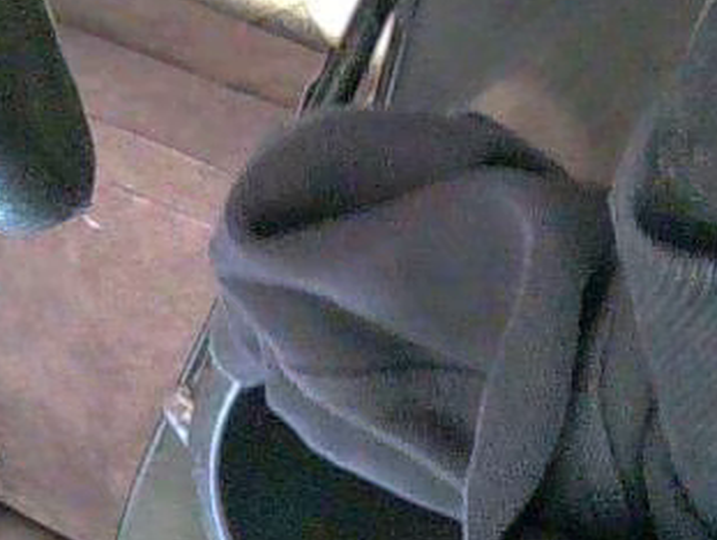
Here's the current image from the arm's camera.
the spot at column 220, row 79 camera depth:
29.7 in
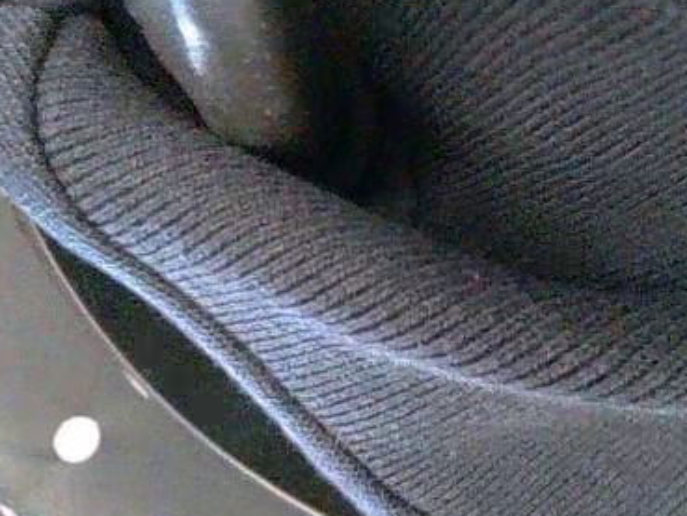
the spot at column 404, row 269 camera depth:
2.4 in
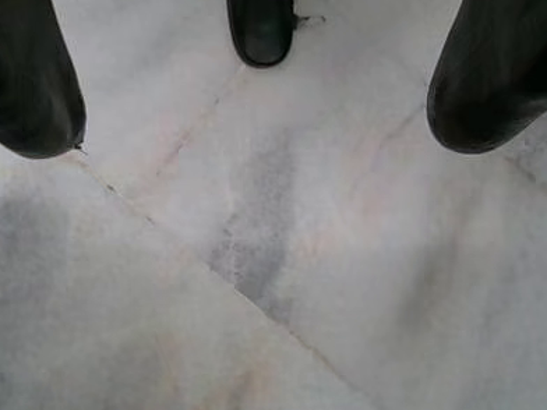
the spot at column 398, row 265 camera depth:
25.0 in
